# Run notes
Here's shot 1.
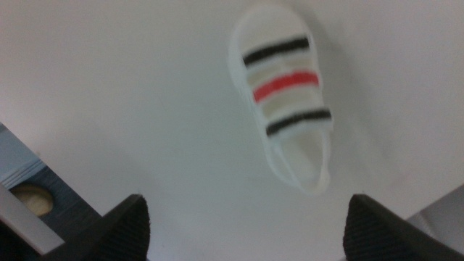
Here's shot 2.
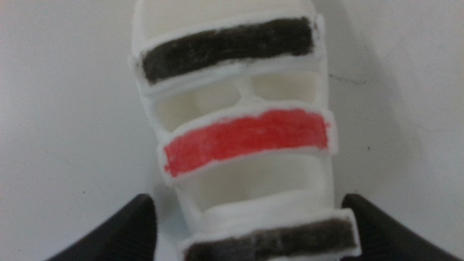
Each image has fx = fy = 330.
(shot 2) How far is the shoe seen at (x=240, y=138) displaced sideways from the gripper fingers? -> Roughly 0.4 cm left for the shoe seen at (x=240, y=138).
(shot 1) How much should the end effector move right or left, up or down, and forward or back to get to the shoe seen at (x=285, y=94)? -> The move is 2.5 cm right, 2.6 cm up and 8.5 cm forward.
